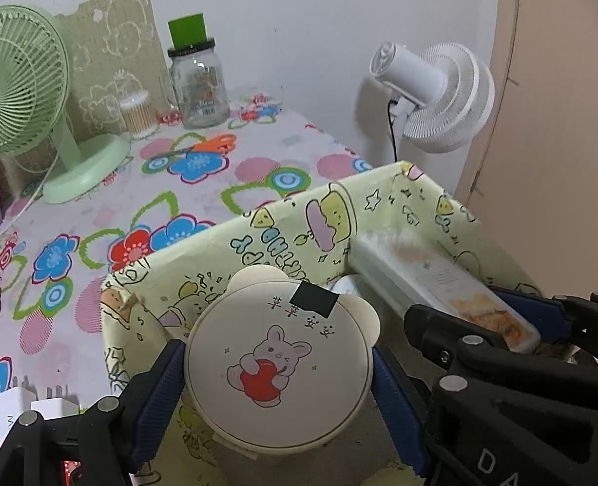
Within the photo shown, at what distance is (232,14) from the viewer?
440 mm

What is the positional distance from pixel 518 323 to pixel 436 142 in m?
0.58

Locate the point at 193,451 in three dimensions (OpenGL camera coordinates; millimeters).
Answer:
(-51, -104, -117)

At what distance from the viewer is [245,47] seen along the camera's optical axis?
50.1 centimetres

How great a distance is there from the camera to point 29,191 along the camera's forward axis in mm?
385

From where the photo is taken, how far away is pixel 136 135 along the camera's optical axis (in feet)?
1.45

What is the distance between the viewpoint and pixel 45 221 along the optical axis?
1.055 feet

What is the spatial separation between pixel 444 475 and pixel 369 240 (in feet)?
0.46

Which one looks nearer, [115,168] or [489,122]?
[115,168]

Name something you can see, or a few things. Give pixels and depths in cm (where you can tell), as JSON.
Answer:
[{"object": "green cap", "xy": [187, 31], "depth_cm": 32.8}, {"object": "round cream case", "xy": [279, 367], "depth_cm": 10.4}, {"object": "white charger", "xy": [9, 405]}, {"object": "green desk fan", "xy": [5, 87]}, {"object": "open yellow fabric bin", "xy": [414, 199], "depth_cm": 18.1}, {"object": "flower-print tablecloth", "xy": [185, 165], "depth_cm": 36.8}]

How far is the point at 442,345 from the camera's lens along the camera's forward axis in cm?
8.9

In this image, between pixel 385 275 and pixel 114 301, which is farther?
pixel 385 275

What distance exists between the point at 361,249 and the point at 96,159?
42.5 cm

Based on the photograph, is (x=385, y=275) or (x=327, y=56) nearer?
(x=385, y=275)

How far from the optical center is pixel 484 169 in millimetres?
1035

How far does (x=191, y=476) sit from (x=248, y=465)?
5.7 centimetres

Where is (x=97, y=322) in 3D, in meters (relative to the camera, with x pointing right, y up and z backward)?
(-0.178, -0.068, -0.215)

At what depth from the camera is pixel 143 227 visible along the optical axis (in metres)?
0.29
